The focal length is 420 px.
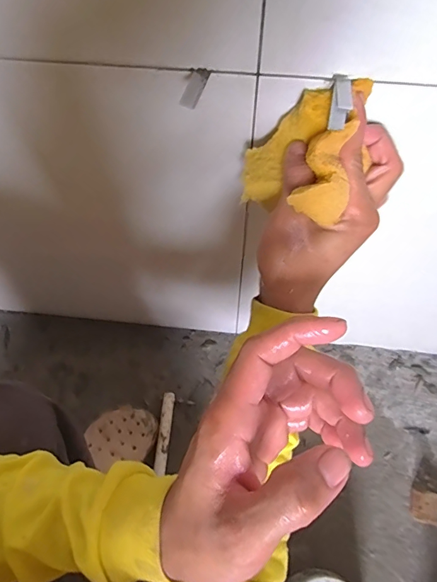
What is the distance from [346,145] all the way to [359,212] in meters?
0.044

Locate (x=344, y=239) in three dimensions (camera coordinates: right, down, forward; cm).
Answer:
(8.5, -3.5, 28.3)

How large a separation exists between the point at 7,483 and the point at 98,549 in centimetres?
8.1

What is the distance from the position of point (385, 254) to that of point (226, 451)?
45.9 cm

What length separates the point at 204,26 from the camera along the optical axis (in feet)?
0.821

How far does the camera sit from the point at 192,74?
27.9 centimetres

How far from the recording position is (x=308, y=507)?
0.172 metres

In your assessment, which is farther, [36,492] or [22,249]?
[22,249]

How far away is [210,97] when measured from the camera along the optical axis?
11.59 inches

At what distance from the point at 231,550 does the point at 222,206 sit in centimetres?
30.2

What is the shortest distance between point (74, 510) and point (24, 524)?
33mm

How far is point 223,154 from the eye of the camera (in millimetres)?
347

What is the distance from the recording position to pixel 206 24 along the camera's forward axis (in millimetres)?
249

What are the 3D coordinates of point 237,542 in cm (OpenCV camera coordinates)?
(0.8, 10.4, 17.8)

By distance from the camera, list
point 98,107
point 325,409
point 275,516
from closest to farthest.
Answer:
point 275,516, point 325,409, point 98,107

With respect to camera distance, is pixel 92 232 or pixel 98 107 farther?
pixel 92 232

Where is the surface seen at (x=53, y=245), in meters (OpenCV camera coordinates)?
(-0.261, -0.072, 0.658)

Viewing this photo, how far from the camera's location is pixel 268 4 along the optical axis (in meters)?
0.231

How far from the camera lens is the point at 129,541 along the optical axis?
8.64 inches

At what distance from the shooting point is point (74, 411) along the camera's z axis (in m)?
0.814

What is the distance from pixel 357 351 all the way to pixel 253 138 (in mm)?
598

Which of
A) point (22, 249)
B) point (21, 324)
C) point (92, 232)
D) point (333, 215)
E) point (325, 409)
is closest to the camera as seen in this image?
point (325, 409)

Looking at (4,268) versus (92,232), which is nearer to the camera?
(92,232)
